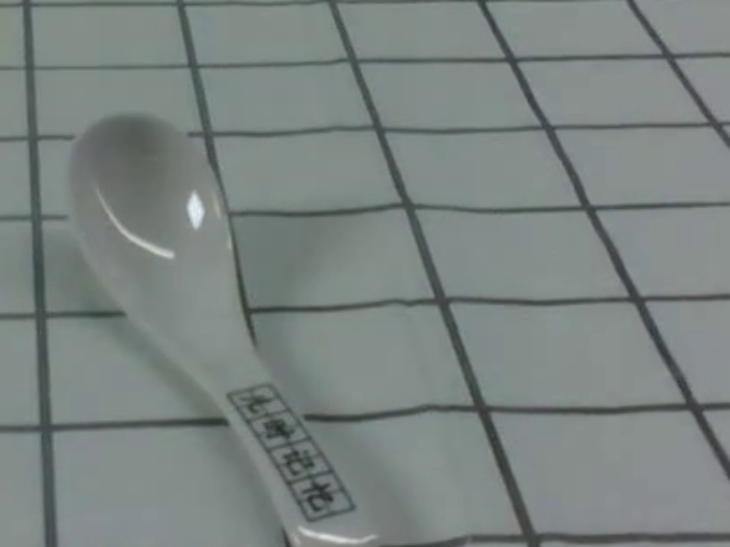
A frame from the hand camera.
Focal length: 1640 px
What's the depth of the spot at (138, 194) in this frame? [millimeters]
About 390 mm.
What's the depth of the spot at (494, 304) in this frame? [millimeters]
About 407 mm.
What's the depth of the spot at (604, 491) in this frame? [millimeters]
About 356 mm.
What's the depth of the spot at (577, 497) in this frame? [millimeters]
About 354 mm.
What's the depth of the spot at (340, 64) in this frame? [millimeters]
About 498 mm.
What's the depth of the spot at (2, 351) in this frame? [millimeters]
About 372 mm.
